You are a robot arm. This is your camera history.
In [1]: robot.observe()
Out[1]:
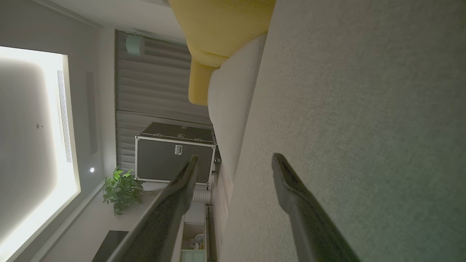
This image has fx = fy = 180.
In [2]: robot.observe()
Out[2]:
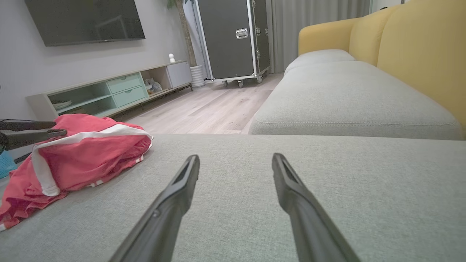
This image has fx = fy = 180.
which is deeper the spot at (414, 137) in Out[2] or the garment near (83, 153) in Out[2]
the spot at (414, 137) in Out[2]
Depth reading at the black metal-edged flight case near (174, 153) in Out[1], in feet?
8.9 feet
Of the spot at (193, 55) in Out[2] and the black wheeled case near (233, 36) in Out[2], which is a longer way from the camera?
the spot at (193, 55) in Out[2]
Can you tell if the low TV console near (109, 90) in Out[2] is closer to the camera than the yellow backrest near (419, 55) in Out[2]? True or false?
false
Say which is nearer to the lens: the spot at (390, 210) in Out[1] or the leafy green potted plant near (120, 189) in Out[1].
the spot at (390, 210) in Out[1]
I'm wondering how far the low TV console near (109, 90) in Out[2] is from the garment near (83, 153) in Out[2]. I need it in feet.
6.6 feet
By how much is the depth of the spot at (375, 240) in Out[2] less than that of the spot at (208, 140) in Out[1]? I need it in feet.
9.1 feet
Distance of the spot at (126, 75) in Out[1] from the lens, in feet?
10.6 feet
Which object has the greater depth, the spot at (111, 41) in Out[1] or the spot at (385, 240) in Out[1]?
the spot at (111, 41) in Out[1]
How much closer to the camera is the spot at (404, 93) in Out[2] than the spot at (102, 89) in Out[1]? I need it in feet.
8.6 feet
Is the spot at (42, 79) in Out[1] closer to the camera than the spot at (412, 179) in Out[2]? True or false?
false
